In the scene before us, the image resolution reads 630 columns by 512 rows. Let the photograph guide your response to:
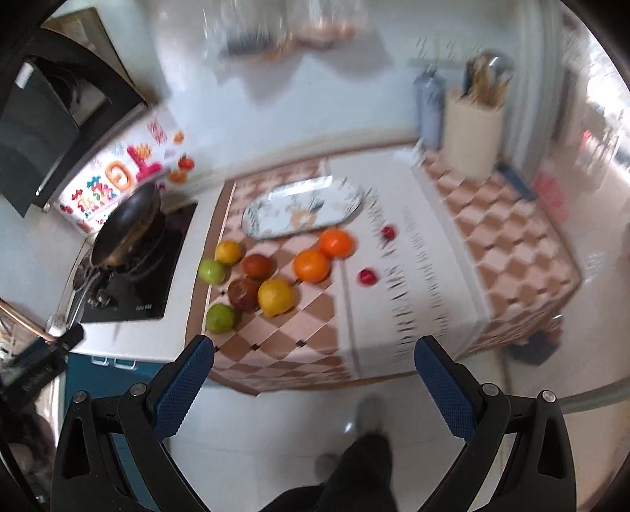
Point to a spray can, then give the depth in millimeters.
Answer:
(429, 106), 466 millimeters

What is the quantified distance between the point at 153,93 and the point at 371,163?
2.124ft

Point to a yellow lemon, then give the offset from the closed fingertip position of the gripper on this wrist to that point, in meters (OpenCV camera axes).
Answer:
[276, 297], offset (-0.061, 0.012, 0.259)

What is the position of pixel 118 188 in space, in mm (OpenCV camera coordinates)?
(-735, -301, 661)

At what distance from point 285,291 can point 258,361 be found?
134 millimetres

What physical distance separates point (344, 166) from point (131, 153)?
690 mm

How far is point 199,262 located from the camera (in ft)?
1.78

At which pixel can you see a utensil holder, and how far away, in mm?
[475,134], 387 mm

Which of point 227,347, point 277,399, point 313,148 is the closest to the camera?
point 227,347

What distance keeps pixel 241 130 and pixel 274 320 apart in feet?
1.74

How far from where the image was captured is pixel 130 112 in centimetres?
38.5

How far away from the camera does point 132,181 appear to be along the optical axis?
658 millimetres

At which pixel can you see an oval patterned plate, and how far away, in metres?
[303, 213], 0.535 metres

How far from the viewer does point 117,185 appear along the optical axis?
0.65 metres

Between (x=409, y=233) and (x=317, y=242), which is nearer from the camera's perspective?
(x=409, y=233)

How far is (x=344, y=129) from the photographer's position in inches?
24.24

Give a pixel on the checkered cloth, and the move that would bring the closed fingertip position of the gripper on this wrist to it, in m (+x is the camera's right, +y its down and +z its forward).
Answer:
[276, 339], offset (-0.064, 0.084, 0.267)

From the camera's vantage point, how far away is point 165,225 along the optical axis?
0.59 m

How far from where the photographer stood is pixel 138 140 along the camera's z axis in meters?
0.53

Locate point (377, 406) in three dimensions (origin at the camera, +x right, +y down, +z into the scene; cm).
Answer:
(28.2, 61.4, 92.5)

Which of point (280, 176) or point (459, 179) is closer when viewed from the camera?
point (459, 179)

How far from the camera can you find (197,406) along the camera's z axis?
109.4 cm
